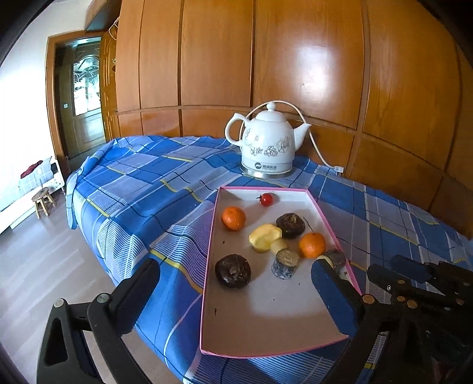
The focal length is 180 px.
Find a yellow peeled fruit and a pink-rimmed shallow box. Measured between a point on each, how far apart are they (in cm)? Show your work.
Yellow peeled fruit: pixel (263, 237), depth ≈ 26.0 cm
Pink-rimmed shallow box: pixel (275, 321), depth ≈ 17.5 cm
Difference across the image ≈ 8.7 cm
Depth difference = 26.0 − 17.5 = 8.5 cm
Total distance = √(difference across the image² + depth difference²) = √(8.7² + 8.5²) = 12.2 cm
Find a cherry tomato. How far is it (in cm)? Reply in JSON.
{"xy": [266, 199], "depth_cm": 35.1}
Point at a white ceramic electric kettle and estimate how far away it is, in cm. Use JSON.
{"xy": [267, 145], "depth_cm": 42.2}
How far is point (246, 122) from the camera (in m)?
0.455
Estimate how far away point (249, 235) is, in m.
0.292
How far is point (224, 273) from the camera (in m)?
0.207
